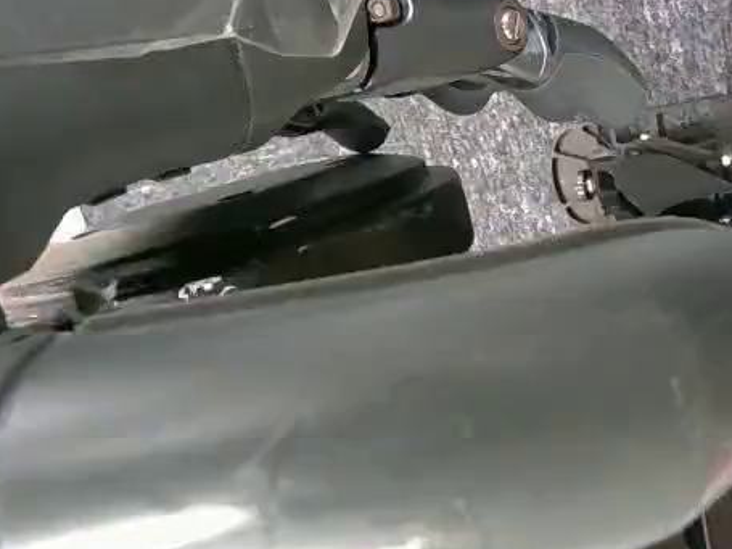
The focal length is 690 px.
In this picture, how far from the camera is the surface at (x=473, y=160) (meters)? ~0.679 meters
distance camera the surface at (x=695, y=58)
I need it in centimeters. ~52.7 centimeters
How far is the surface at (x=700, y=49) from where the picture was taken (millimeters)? ~522 millimeters
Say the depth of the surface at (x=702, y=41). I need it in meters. ~0.521 meters
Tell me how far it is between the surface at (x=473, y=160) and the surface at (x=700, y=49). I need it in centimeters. ~23.5 centimeters
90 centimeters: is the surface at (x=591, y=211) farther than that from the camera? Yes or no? No
